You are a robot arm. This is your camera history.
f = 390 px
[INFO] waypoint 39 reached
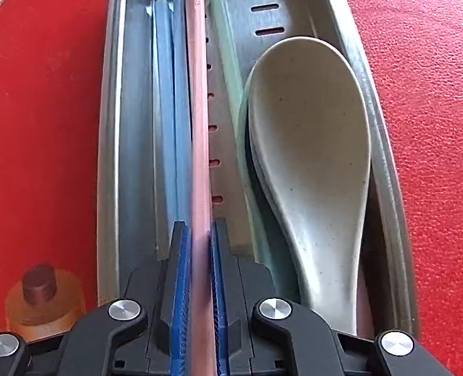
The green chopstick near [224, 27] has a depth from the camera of 17.6 cm.
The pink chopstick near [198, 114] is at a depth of 14.8 cm.
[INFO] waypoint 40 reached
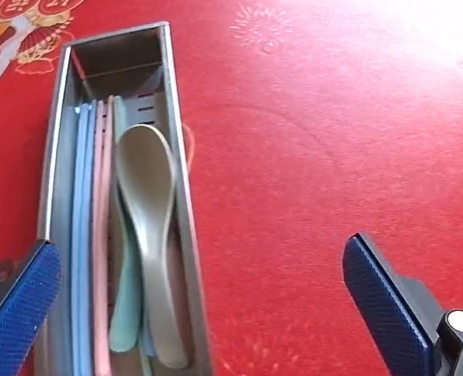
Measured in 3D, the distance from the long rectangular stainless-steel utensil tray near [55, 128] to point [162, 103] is 9.5 cm.
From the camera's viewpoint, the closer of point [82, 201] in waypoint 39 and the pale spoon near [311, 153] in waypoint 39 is the pale spoon near [311, 153] in waypoint 39.
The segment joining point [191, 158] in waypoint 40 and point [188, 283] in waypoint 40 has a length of 11.2 cm.
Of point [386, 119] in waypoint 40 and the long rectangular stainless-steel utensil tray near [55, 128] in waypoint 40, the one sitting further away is point [386, 119] in waypoint 40.
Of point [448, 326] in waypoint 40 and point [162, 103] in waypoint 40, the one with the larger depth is point [162, 103] in waypoint 40.
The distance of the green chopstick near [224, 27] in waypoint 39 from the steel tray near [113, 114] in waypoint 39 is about 8.0 cm.
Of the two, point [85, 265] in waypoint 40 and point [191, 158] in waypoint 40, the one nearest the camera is point [85, 265] in waypoint 40.
